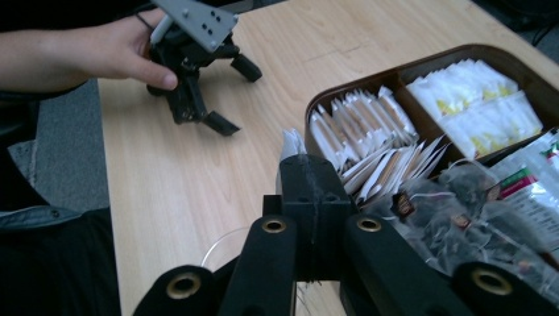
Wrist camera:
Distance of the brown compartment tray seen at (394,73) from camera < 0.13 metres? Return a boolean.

false

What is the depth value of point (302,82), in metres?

0.398 metres

